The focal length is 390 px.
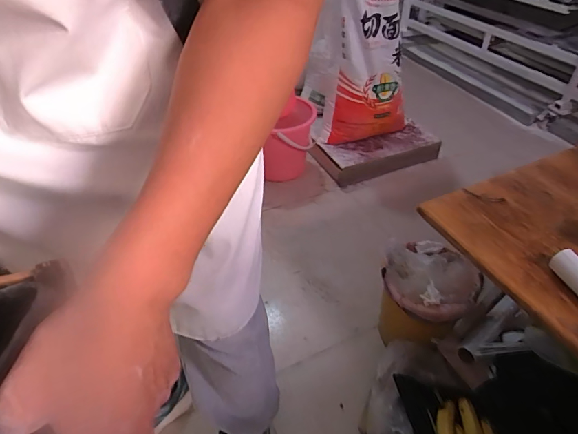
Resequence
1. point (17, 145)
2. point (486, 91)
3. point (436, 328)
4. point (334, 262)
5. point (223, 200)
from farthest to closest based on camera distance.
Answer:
point (486, 91)
point (334, 262)
point (436, 328)
point (17, 145)
point (223, 200)

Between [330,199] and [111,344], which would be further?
[330,199]

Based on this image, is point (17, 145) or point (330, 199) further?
point (330, 199)

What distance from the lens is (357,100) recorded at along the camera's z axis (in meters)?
1.54

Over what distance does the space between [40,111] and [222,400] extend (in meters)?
0.58

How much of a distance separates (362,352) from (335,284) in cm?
23.9

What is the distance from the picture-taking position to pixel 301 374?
1.00 meters

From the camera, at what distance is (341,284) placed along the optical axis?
3.973 feet

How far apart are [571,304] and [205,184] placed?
1.853ft

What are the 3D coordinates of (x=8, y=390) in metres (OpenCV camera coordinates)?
(-0.154, 0.096, 0.228)

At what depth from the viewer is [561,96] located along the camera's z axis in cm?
170.7

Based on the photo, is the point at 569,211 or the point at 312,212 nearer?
the point at 569,211

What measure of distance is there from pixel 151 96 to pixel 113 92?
0.108 ft

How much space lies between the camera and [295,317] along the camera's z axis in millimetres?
1144

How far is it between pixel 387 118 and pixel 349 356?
96.6 centimetres

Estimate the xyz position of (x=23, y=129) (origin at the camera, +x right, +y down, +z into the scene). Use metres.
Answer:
(-0.236, -0.078, 0.369)

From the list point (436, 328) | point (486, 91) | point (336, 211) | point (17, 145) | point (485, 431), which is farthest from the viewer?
point (486, 91)

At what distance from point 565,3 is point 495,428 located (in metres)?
1.73

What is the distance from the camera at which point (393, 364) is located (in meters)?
0.90

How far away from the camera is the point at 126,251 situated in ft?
0.81

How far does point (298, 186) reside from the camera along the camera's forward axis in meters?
1.64

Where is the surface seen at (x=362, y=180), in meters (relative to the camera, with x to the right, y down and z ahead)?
(0.313, -0.151, 1.613)

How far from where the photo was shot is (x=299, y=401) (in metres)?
0.95
